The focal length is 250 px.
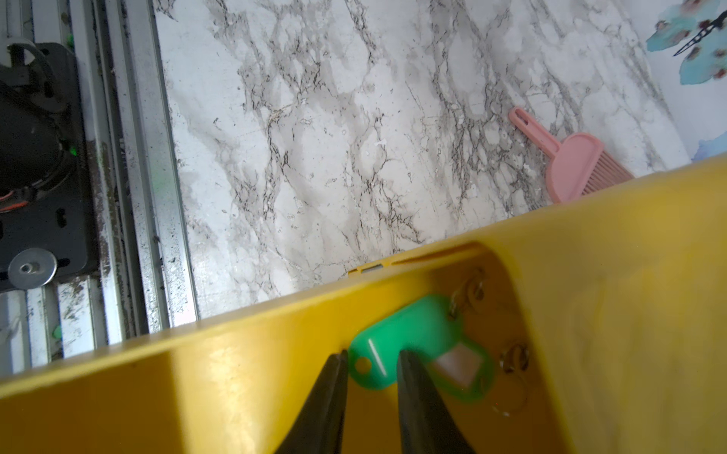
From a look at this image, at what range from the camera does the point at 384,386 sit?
0.086m

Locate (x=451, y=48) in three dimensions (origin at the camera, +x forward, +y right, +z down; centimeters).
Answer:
(33.6, 11.4, -21.8)

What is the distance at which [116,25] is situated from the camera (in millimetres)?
272

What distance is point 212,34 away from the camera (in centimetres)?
27.3

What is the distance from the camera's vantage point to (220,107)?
0.261 metres

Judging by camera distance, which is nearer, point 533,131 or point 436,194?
point 436,194

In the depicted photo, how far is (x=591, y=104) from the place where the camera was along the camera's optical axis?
0.372 meters

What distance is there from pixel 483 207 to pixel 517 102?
155 mm

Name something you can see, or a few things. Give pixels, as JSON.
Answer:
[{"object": "pulled-out yellow plastic drawer", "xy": [236, 393]}, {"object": "oblong green plastic tag", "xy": [409, 330]}, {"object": "small silver metal keys", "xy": [470, 293]}]

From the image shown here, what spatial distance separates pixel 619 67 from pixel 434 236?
0.421 m

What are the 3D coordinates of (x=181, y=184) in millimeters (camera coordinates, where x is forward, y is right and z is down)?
(242, -175, -36)

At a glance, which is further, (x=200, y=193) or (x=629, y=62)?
(x=629, y=62)

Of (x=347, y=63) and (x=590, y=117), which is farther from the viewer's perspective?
(x=590, y=117)

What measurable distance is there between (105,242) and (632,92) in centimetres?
69.6

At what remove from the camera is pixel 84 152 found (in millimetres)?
226

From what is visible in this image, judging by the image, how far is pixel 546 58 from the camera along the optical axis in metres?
0.369

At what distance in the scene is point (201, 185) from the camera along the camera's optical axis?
244 millimetres

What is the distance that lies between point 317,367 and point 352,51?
321mm
